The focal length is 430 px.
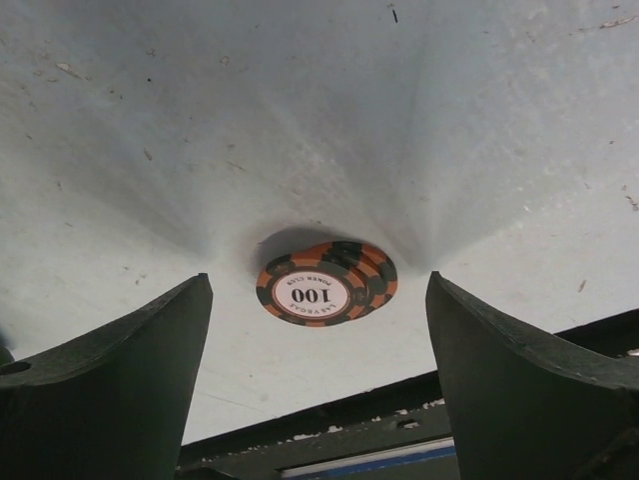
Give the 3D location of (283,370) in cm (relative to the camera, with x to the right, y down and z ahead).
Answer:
(-1.8, 6.5, 21.6)

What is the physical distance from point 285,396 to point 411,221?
5.66 inches

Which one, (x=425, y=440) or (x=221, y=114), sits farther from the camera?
(x=425, y=440)

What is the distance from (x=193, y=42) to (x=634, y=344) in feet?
0.66

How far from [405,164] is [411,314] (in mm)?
74

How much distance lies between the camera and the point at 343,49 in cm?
10.1

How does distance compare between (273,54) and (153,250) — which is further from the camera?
(153,250)

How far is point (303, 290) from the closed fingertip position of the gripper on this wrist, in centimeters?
0.6

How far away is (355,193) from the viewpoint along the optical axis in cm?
13.2

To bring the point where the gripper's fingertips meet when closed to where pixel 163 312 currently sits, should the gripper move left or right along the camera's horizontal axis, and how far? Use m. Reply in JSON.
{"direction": "left", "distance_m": 0.038}

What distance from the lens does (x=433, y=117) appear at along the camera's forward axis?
0.11 meters

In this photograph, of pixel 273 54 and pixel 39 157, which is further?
pixel 39 157

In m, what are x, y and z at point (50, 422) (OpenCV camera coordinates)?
(-0.038, 0.026, 0.060)

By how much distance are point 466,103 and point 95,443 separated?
10.9cm

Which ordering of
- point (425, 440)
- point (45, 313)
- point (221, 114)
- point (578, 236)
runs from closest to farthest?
1. point (221, 114)
2. point (578, 236)
3. point (45, 313)
4. point (425, 440)

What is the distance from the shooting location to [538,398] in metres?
0.07

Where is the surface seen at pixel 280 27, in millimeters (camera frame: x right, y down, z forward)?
(-9, -49, 99)

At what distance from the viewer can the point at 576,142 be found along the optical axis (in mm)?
115

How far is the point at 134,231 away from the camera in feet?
0.50

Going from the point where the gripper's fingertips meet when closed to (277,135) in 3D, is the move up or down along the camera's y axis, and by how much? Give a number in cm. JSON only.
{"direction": "up", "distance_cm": 4.6}

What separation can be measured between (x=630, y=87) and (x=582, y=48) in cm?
1.7

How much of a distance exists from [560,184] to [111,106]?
0.422 ft

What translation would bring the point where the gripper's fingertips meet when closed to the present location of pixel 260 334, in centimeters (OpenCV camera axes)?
(-2.6, 2.6, 4.4)

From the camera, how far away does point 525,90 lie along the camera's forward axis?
4.15 inches

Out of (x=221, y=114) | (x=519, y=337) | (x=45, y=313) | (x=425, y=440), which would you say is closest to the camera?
(x=519, y=337)

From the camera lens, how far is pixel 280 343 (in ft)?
0.65

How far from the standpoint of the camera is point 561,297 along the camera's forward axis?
16.1 cm
